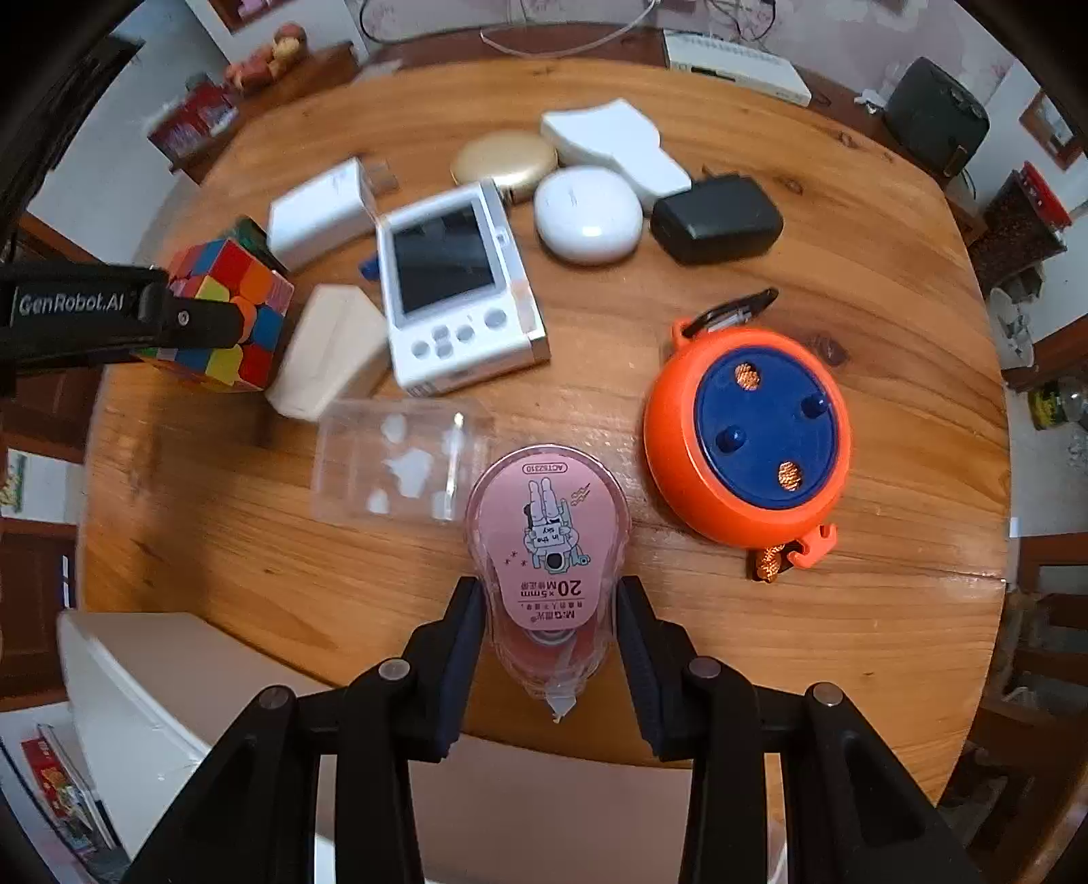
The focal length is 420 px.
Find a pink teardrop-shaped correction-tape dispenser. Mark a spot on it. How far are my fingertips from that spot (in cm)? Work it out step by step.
Where the fingertips would meet: at (554, 596), depth ≈ 12.9 cm
Pink teardrop-shaped correction-tape dispenser: at (548, 551), depth ≈ 11.4 cm
Ahead = object depth - fingertip depth = 11.4 - 12.9 = -1.5 cm
Right of the fingertips ≈ -0.2 cm
Down from the fingertips ≈ -1.7 cm
Total distance = √(ahead² + right² + down²) = √((-1.5)² + (-0.2)² + (-1.7)²) = 2.3 cm
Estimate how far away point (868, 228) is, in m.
0.165
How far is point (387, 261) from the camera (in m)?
0.149
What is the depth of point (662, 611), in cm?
15.0
